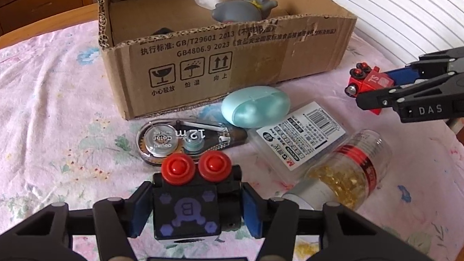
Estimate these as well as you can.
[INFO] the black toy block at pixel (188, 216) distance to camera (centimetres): 13
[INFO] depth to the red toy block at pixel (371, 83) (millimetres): 208
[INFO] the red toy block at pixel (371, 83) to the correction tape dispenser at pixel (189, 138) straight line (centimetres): 18
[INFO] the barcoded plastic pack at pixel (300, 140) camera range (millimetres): 201
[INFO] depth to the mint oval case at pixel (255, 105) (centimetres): 20
